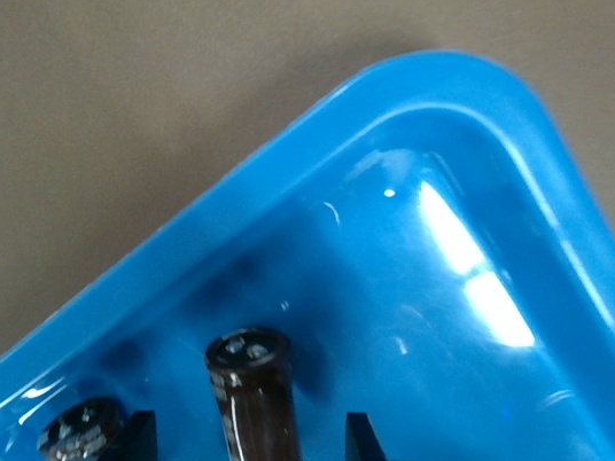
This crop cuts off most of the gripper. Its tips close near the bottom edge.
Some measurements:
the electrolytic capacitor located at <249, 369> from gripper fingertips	0.04 m
